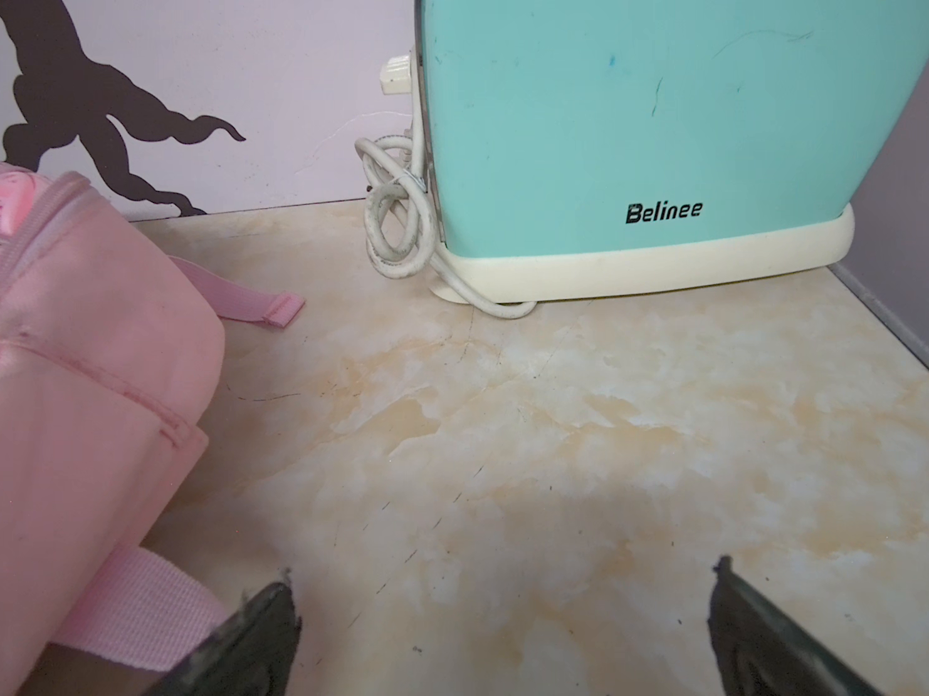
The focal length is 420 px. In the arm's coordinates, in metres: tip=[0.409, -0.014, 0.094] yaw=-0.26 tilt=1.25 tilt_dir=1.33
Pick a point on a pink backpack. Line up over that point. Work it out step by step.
Pink backpack: pixel (43, 402)
Going straight down, the gripper lands at: (526, 688)
Gap right in the image: about -0.122 m
Gap up in the image: about 0.038 m
Image right, in the arm's axes = (cos(yaw), sin(yaw)) = (cos(-0.26), sin(-0.26)) = (0.966, -0.257)
Image up, in the arm's axes = (-sin(yaw), cos(yaw)) = (0.257, 0.966)
Move = gap right * image right + gap up * image up = -0.122 * (0.966, -0.257) + 0.038 * (0.257, 0.966) = (-0.108, 0.068) m
Goal = tip + move = (0.409, -0.014) + (-0.108, 0.068) = (0.301, 0.054) m
Length of the move = sqrt((-0.108)^2 + 0.068^2) = 0.128 m
Lined up before moving (within 0.02 m)? 0.128 >= 0.02, so no
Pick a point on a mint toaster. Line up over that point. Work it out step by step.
Mint toaster: pixel (660, 130)
Going straight down, the gripper lands at: (526, 688)
Gap right in the image: about 0.075 m
Gap up in the image: about 0.200 m
Image right, in the arm's axes = (cos(yaw), sin(yaw)) = (cos(-0.26), sin(-0.26)) = (0.966, -0.257)
Image up, in the arm's axes = (-sin(yaw), cos(yaw)) = (0.257, 0.966)
Move = gap right * image right + gap up * image up = 0.075 * (0.966, -0.257) + 0.200 * (0.257, 0.966) = (0.124, 0.174) m
Goal = tip + move = (0.409, -0.014) + (0.124, 0.174) = (0.533, 0.160) m
Length of the move = sqrt(0.124^2 + 0.174^2) = 0.214 m
Lined up before moving (within 0.02 m)? 0.214 >= 0.02, so no
